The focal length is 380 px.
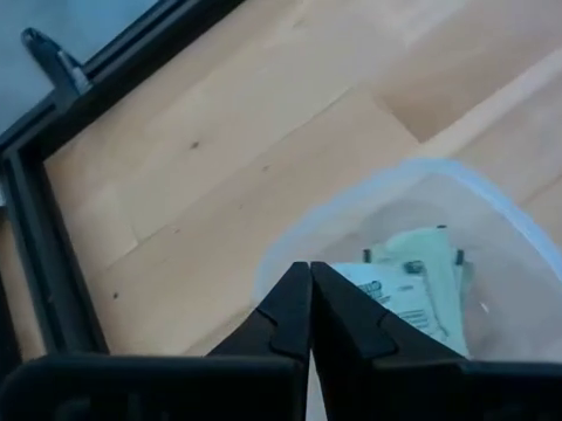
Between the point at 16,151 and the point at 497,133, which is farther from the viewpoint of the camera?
the point at 16,151

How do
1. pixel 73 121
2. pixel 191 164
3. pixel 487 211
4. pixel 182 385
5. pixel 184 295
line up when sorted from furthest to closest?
1. pixel 73 121
2. pixel 191 164
3. pixel 184 295
4. pixel 487 211
5. pixel 182 385

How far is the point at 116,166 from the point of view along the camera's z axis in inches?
8.85

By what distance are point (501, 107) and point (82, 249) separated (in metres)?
0.229

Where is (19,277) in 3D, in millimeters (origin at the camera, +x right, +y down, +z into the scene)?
(-154, 39, 212)

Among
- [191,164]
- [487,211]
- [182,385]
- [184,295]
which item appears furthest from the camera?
[191,164]

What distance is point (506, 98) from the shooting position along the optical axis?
0.174 m

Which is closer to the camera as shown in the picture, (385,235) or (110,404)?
(110,404)

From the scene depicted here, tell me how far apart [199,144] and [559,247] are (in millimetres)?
174

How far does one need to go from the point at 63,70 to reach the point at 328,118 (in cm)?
16.4

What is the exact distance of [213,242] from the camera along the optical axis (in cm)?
19.3

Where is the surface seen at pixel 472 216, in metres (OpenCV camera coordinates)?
(0.080, 0.003, 0.163)

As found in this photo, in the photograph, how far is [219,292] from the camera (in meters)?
0.184

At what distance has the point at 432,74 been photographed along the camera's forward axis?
187 millimetres

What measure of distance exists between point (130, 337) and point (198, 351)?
0.130 feet

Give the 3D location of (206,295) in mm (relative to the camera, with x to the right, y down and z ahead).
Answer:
(-37, 42, 185)

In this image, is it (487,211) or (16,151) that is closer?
(487,211)

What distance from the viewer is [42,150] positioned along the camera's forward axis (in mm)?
237

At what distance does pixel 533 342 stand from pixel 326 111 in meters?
0.134

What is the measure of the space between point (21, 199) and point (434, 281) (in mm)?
227

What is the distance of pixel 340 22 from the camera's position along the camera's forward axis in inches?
8.29

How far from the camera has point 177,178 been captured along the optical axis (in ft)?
0.690

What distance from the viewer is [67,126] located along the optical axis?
0.235 metres
